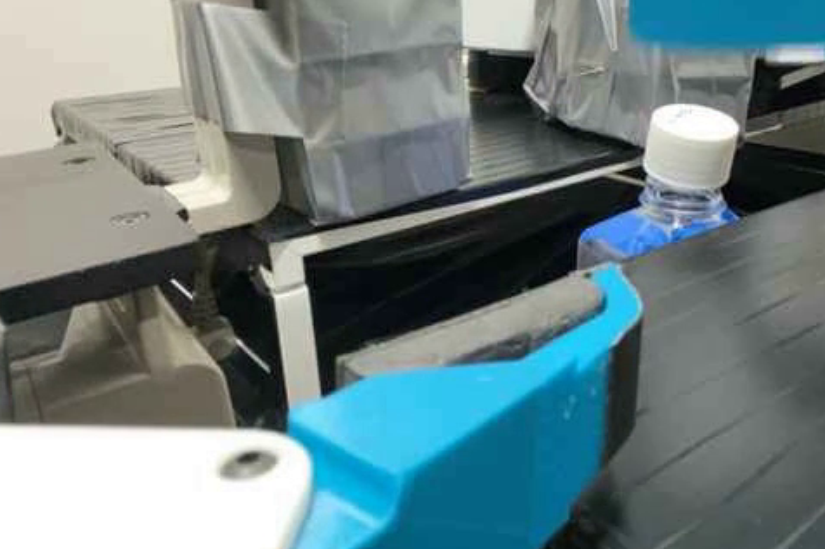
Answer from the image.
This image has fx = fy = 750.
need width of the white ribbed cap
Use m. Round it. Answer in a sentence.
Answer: It's about 0.04 m across.
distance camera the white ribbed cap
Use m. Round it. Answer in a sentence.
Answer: I'd estimate 0.33 m.
